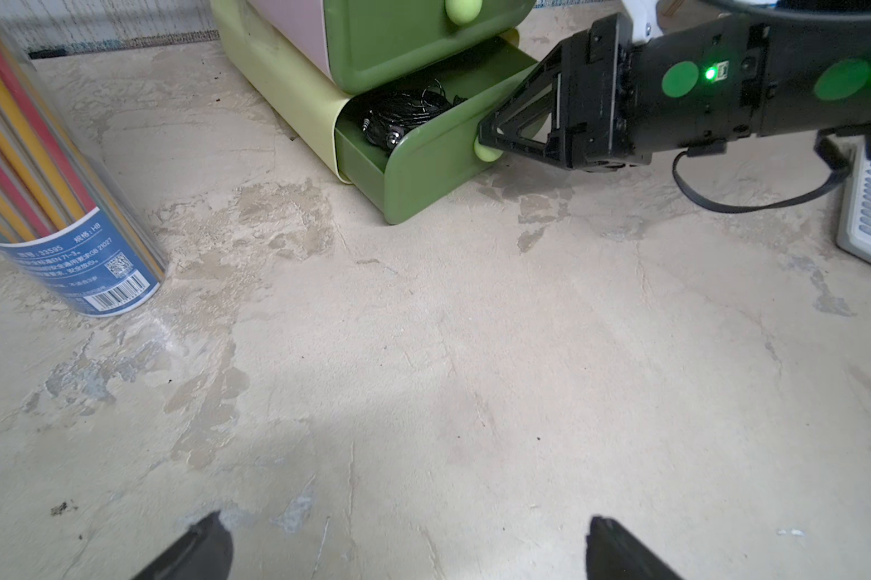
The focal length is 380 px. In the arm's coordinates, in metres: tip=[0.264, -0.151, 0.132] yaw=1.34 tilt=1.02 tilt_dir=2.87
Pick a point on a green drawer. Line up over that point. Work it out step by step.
Green drawer: pixel (386, 38)
Where the gripper would land: (394, 552)
Offset right in the image ≈ -0.015 m
Offset up in the image ≈ 0.249 m
Image right, in the arm's axes = (cos(yaw), sin(yaw)) = (cos(1.34), sin(1.34)) = (0.229, 0.973)
Image up, in the arm's axes = (-sin(yaw), cos(yaw)) = (-0.973, 0.229)
Move = offset right × image right + offset up × image up = -0.015 × (0.229, 0.973) + 0.249 × (-0.973, 0.229) = (-0.246, 0.042) m
New position = tip + move = (0.264, -0.151) + (-0.246, 0.042) = (0.018, -0.109) m
Length of the move = √((-0.246)² + 0.042²) = 0.250 m
Already lined up (within 0.02 m)? 0.250 ≥ 0.02, so no
